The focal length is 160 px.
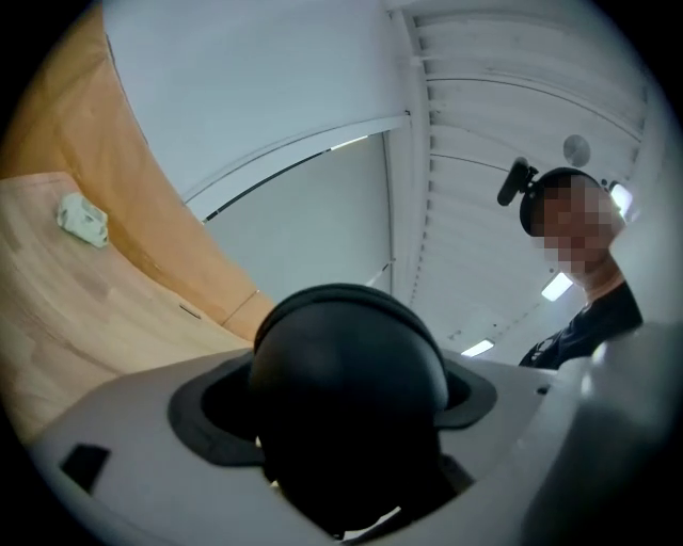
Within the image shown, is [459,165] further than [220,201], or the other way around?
[459,165]

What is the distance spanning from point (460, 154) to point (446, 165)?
19.1 cm

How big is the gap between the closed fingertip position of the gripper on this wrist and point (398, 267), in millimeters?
2610

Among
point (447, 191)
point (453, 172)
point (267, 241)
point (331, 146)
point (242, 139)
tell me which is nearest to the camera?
point (242, 139)

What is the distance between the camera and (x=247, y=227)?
2.561 ft

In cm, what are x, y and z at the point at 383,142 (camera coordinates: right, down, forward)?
(38.0, -118.3, 123.1)

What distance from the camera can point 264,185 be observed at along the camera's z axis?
2.441 feet

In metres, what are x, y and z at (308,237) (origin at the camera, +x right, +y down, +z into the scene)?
(-0.242, -0.241, 1.138)

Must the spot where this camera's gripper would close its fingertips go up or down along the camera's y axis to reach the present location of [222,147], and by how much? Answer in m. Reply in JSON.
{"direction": "up", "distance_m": 0.524}

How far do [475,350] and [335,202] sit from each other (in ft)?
10.601

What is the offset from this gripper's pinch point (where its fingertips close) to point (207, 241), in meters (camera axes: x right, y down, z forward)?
(-0.535, -0.167, 0.408)

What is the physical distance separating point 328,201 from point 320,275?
25.18 inches

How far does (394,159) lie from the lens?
136.1cm

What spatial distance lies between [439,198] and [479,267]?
1064 mm

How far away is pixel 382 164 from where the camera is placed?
135.8 cm

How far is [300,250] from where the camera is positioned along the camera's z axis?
113.1 cm

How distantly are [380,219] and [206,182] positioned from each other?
1594 millimetres

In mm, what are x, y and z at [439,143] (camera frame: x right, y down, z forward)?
(933, -1230, 1175)

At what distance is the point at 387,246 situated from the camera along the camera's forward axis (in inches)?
85.82

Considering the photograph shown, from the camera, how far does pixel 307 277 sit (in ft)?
4.304

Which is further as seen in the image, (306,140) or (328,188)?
(328,188)

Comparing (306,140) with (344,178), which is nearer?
(306,140)

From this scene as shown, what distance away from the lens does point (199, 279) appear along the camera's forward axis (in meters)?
0.536

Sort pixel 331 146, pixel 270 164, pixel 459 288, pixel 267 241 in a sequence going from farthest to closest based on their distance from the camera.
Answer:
1. pixel 459 288
2. pixel 267 241
3. pixel 331 146
4. pixel 270 164

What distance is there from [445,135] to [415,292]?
9.035 ft

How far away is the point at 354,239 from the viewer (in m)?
1.551

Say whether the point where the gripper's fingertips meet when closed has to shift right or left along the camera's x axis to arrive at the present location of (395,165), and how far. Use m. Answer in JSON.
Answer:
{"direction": "right", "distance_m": 0.521}
